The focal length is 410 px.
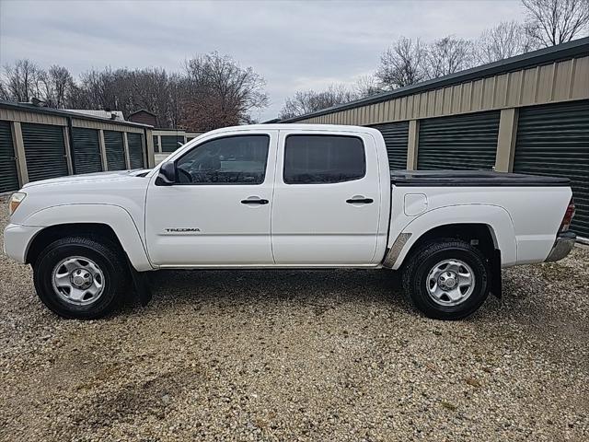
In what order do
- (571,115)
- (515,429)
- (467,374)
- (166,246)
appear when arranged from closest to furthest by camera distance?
(515,429) → (467,374) → (166,246) → (571,115)

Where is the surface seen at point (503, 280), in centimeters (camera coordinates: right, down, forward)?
(266, 75, 522)

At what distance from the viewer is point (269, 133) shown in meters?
4.00

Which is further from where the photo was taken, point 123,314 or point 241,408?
point 123,314

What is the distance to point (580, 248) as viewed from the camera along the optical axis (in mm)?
6762

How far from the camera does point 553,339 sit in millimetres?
3689

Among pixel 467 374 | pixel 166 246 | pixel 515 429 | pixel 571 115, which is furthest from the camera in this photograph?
pixel 571 115

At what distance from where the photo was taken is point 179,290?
15.5 ft

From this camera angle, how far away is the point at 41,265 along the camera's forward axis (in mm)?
3814

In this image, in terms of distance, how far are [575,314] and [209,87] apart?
48.3 m

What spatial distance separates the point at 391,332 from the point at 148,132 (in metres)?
26.2

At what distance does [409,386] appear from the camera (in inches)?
117

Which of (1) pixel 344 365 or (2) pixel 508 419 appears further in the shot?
(1) pixel 344 365

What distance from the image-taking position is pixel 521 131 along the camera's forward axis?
793 centimetres

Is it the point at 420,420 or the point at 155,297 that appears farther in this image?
the point at 155,297

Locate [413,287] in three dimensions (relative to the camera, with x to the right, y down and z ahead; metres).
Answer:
(1.15, 0.64, 3.97)

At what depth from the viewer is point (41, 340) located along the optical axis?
359 centimetres

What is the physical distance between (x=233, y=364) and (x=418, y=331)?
1.72 metres

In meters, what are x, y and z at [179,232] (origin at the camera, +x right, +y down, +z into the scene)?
(-1.07, 0.11, 3.84)

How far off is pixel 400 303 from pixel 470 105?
6459mm

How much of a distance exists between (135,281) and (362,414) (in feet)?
8.00

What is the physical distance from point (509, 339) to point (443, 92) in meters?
7.96

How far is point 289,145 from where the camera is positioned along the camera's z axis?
397cm
